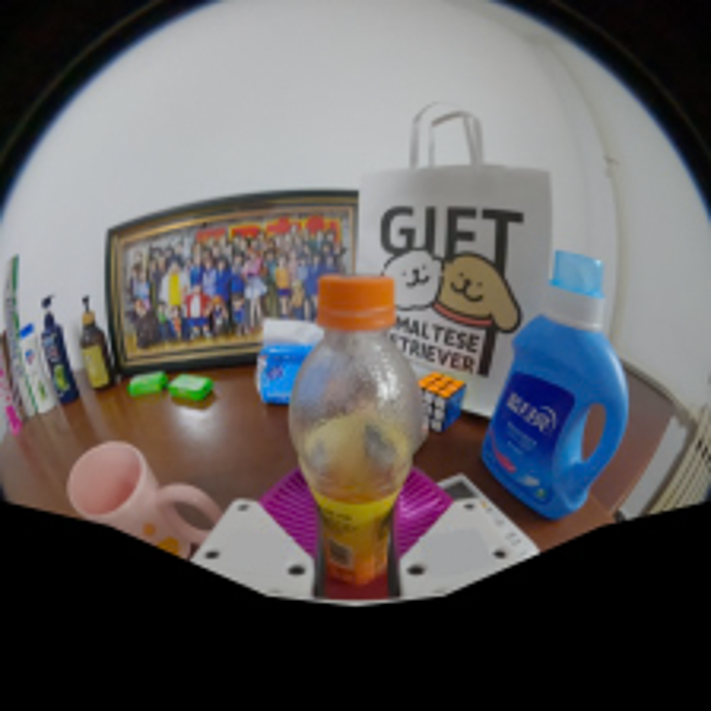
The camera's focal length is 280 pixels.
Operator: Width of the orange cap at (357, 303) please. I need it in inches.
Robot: Best guess: 0.6 inches.
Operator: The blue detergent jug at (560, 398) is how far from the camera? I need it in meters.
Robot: That's 0.186 meters.
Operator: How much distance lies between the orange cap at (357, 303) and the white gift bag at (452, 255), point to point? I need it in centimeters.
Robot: Around 30.2 centimeters, point to point.
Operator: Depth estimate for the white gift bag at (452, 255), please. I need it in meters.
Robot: It's about 0.336 meters away.
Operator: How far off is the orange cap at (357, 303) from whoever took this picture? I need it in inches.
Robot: Roughly 3.4 inches.
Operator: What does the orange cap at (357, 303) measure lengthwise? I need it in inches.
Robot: 1.0 inches, roughly.
